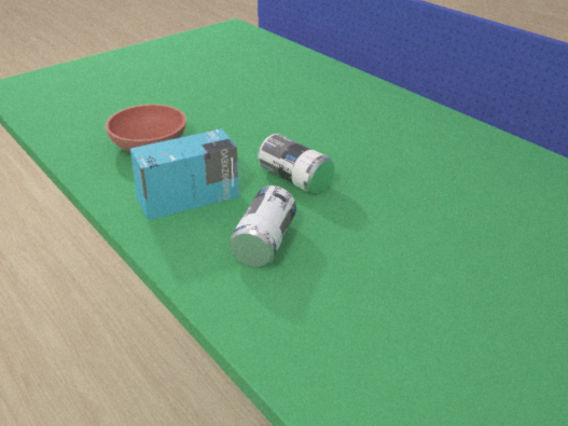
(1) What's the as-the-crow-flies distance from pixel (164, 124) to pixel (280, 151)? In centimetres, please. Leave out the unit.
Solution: 29
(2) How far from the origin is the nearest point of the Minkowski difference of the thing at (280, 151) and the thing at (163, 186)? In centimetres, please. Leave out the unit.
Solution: 6
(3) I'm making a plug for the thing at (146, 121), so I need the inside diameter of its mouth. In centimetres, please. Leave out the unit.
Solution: 14
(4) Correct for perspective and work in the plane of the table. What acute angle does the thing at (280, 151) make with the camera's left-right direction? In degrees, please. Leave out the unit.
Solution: 44
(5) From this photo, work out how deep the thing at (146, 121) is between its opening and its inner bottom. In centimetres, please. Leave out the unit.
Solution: 4
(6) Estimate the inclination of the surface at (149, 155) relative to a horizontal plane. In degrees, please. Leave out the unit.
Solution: 0
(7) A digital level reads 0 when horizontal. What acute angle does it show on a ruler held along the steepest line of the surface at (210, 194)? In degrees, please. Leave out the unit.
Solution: 90
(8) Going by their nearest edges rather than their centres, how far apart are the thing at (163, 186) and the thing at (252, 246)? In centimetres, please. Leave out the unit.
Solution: 6
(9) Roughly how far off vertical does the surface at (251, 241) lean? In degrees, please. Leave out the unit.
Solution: 0
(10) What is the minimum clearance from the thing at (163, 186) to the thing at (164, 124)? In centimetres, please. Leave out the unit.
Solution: 9
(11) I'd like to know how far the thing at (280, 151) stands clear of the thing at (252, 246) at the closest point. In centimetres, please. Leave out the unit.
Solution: 7
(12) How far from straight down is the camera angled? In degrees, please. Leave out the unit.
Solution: 55
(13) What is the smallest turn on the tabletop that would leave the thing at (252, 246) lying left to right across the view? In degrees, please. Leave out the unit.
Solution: 73
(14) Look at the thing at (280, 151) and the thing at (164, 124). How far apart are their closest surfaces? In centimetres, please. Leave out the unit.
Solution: 16
